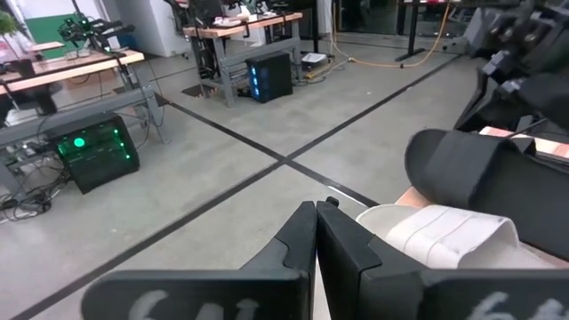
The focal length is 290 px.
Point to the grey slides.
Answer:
[444,235]

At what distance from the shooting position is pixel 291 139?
8.507 ft

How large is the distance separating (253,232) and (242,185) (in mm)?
488

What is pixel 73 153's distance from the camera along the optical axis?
213.7cm

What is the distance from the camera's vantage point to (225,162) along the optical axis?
2.389 meters

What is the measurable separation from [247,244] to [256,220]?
0.612ft

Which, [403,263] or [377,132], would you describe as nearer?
[403,263]

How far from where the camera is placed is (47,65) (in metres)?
2.218

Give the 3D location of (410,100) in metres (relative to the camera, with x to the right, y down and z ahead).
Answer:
(1.294, -0.654, 3.027)

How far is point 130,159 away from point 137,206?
55.0cm

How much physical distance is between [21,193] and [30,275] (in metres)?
0.914

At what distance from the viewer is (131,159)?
7.827 feet

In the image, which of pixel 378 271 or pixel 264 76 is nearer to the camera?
pixel 378 271

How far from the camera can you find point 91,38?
2.603 meters

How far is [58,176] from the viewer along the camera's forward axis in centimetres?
232.0

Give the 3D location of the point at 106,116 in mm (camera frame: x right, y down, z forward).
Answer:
(-1428, -362, 2252)

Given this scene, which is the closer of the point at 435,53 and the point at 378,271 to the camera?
the point at 378,271

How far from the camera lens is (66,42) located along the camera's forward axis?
2548mm
